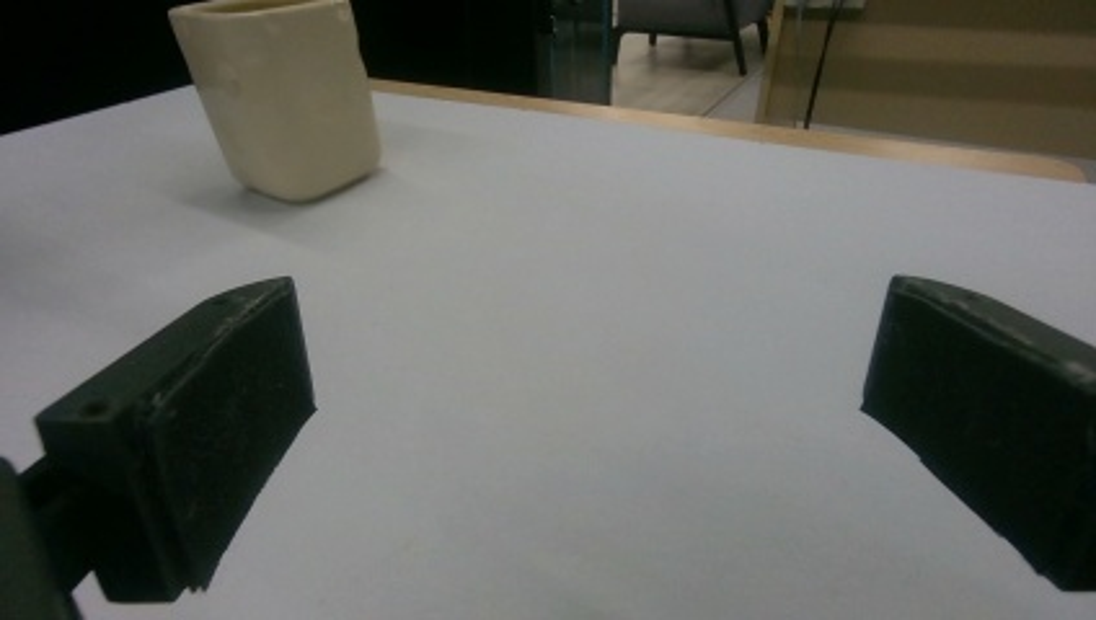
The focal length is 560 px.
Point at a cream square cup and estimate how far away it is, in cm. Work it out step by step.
Position in the image: (283, 91)
Opposite edges: (208, 113), (366, 75)
Apparent size = sqrt((366 - 208)^2 + (113 - 75)^2) = 163 px
Actual size ≈ 9.5 cm
Distance from the camera = focal length * actual size / apparent size = 560 * 9.5 / 163 = 32.6 cm
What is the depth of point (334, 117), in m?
0.34
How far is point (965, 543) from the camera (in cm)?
15.1
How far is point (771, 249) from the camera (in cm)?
28.1
